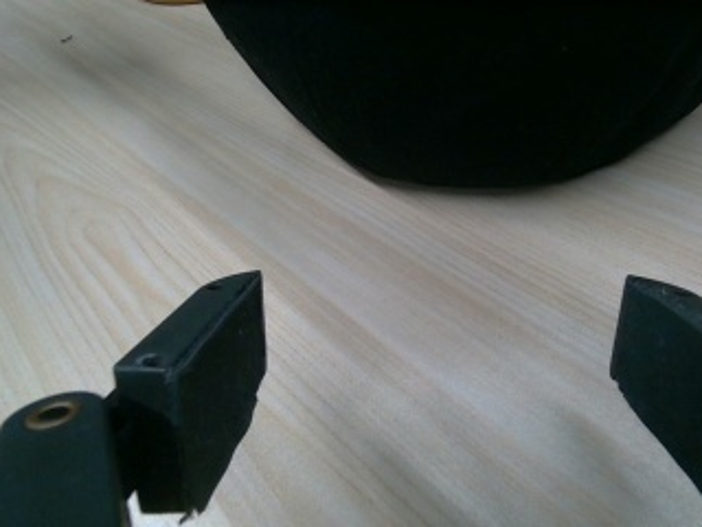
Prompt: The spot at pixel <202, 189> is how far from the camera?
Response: Around 19.9 cm.

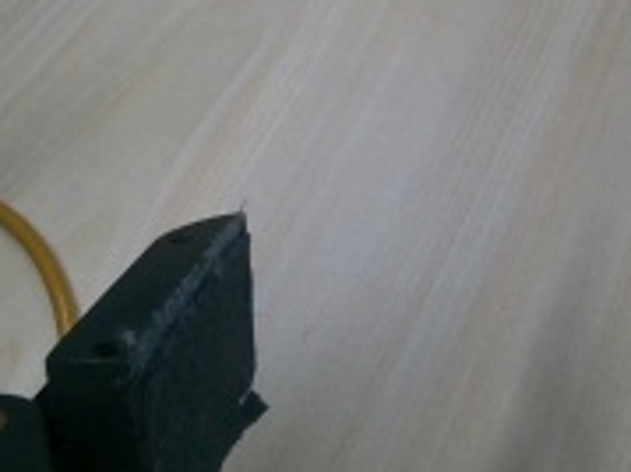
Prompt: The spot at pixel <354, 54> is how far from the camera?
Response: Around 23.0 cm.

